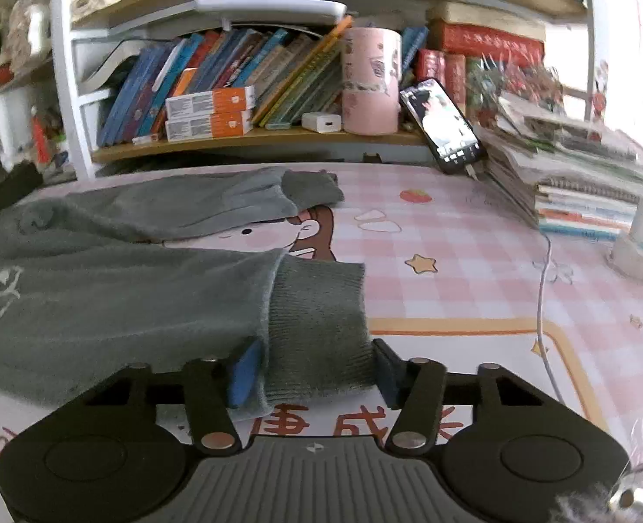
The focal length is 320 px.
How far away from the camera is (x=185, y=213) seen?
29.9 cm

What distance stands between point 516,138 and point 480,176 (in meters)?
0.12

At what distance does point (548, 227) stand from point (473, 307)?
0.18 meters

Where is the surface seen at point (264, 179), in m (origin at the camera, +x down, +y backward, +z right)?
(-0.085, -0.324, -0.059)

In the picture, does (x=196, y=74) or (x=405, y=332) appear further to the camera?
(x=196, y=74)

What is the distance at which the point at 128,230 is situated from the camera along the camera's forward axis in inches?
10.26

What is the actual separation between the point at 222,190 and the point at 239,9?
0.904ft

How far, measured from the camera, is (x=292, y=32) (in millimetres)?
441

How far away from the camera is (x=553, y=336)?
169 mm

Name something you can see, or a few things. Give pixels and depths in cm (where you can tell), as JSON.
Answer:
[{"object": "pink checked table cover", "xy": [467, 262], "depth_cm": 24.2}, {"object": "white cable", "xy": [540, 301]}, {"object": "bookshelf", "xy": [246, 140], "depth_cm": 47.6}, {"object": "phone", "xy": [443, 125], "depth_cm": 42.7}, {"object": "pink cup", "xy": [370, 92], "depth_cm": 40.6}]

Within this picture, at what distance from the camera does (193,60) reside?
46.4 centimetres

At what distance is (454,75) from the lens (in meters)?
0.48

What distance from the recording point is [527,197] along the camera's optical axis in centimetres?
29.5

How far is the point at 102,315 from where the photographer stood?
0.602ft

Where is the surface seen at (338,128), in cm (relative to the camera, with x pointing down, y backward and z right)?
(-20.2, -46.8, 2.7)

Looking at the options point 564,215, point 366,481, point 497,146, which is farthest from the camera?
point 497,146

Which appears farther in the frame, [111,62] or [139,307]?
[111,62]

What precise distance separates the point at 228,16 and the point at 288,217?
35.2 cm
